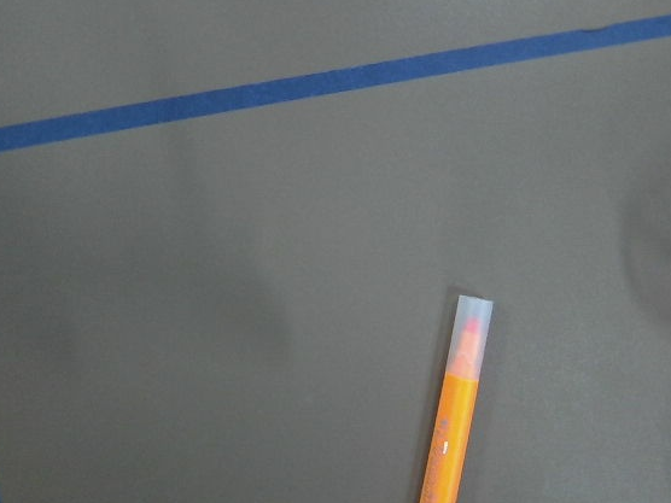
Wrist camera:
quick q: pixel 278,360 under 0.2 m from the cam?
no

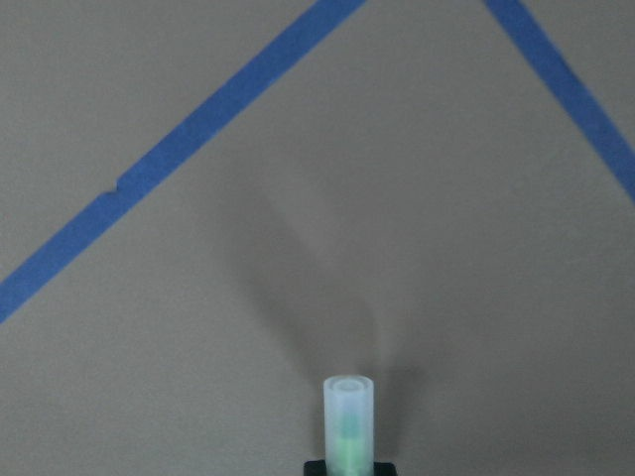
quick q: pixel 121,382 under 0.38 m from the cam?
yes

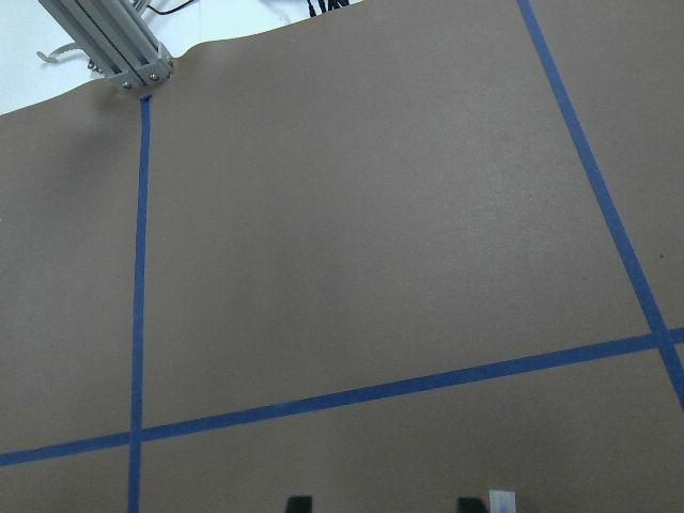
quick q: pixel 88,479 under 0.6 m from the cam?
yes

